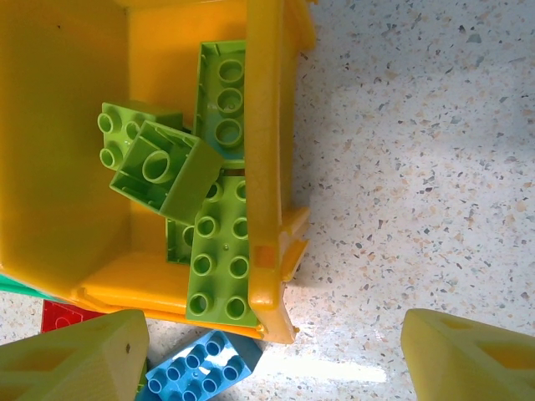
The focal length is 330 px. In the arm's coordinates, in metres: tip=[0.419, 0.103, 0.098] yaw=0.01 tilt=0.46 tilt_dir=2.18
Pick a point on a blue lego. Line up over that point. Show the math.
Blue lego: pixel (220, 359)
Where the gripper would land: (283, 308)
Offset right in the picture ≈ -0.051 m
Offset up in the picture ≈ -0.058 m
Picture right, in the arm's axes = (cos(yaw), sin(yaw)) = (cos(0.01), sin(0.01)) = (1.000, 0.010)
Picture up, in the arm's axes = (-sin(yaw), cos(yaw)) = (-0.010, 1.000)
Move = offset right × picture right + offset up × picture up = -0.051 × (1.000, 0.010) + (-0.058) × (-0.010, 1.000) = (-0.050, -0.059) m
Target = tip + move = (0.419, 0.103) + (-0.050, -0.059) = (0.369, 0.044) m
Length of the move = √((-0.050)² + (-0.059)²) = 0.077 m
Lined up already (within 0.02 m)? 0.077 ≥ 0.02, so no
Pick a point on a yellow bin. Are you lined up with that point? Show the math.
Yellow bin: pixel (80, 244)
Where the gripper would land: (283, 308)
Offset right in the picture ≈ -0.111 m
Offset up in the picture ≈ 0.010 m
Picture right, in the arm's axes = (cos(yaw), sin(yaw)) = (cos(0.01), sin(0.01)) = (1.000, 0.010)
Picture up, in the arm's axes = (-sin(yaw), cos(yaw)) = (-0.010, 1.000)
Move = offset right × picture right + offset up × picture up = -0.111 × (1.000, 0.010) + 0.010 × (-0.010, 1.000) = (-0.111, 0.009) m
Target = tip + move = (0.419, 0.103) + (-0.111, 0.009) = (0.308, 0.112) m
Length of the move = √((-0.111)² + 0.009²) = 0.111 m
Lined up (within 0.02 m)? 0.111 ≥ 0.02, so no
